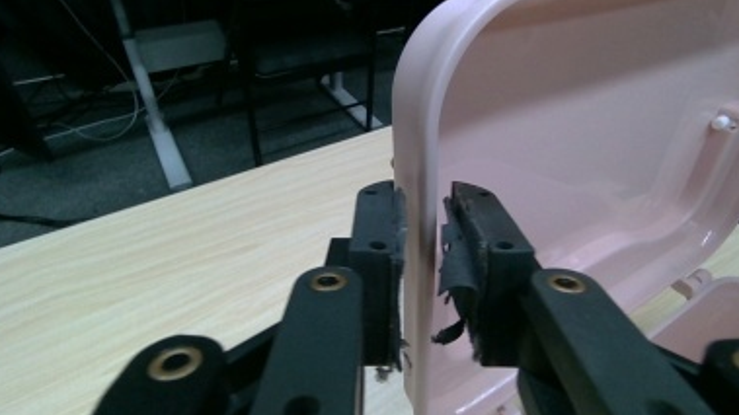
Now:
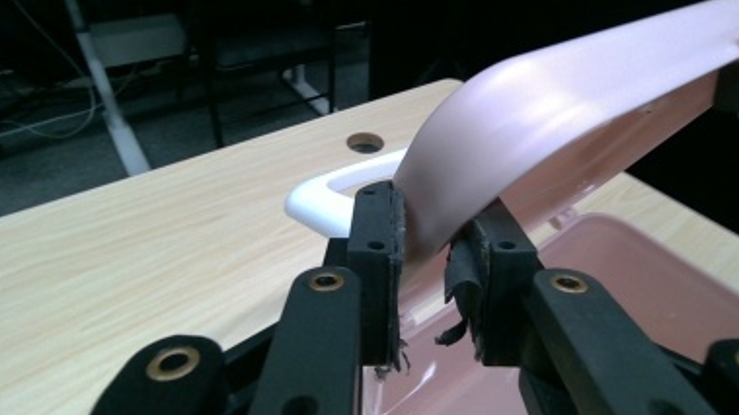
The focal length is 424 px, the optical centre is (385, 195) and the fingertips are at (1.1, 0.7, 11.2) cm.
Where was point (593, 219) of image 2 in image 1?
[733, 285]
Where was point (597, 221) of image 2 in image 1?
[733, 287]
